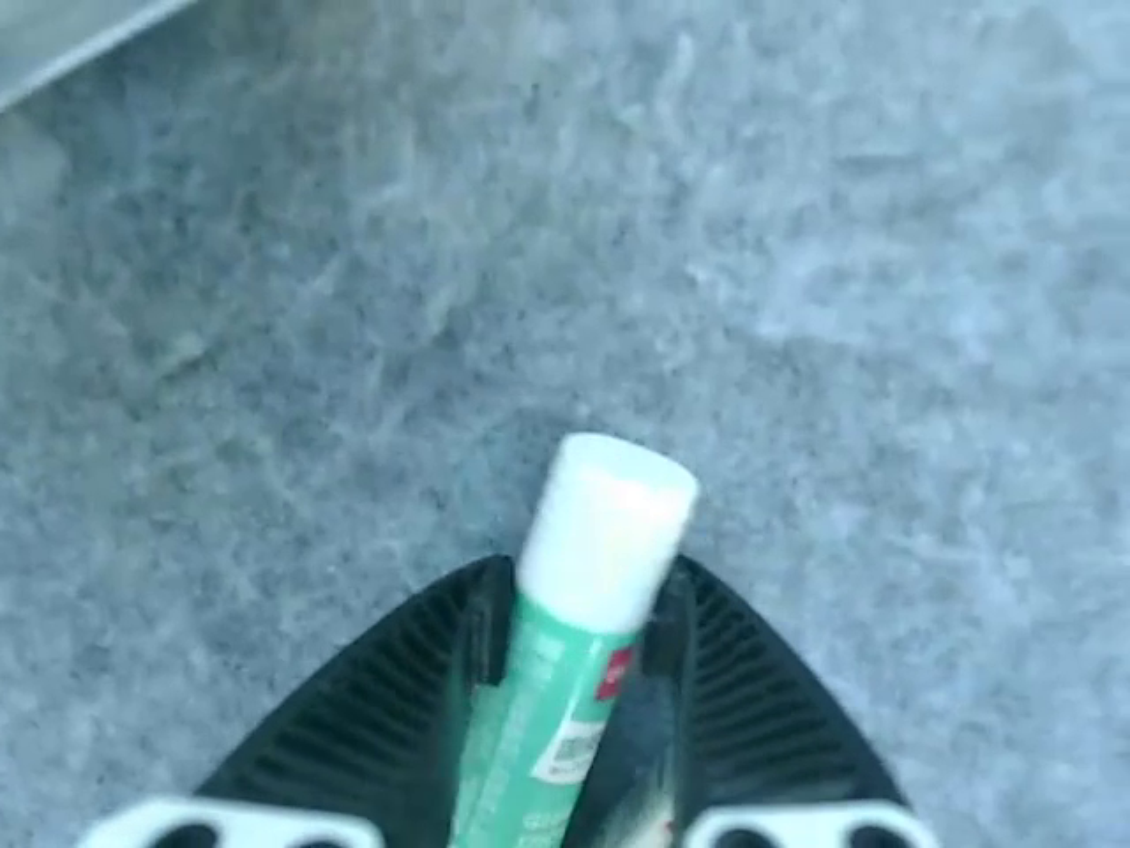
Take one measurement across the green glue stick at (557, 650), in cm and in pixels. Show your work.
Physical size ≈ 1.7 cm
Endpoints: (512, 635), (623, 673)
Size in the image = √((623 - 512)² + (673 - 635)²) = 117 px
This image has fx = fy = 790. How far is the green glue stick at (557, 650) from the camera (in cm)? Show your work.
Depth = focal length × physical size / size in the image = 790 × 1.7 / 117 = 11.5 cm
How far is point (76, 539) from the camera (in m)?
0.14
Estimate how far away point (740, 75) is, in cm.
10.3
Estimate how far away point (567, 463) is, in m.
0.11
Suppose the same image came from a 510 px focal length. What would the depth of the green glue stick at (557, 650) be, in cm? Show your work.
Depth = focal length × physical size / size in the image = 510 × 1.7 / 117 = 7.4 cm
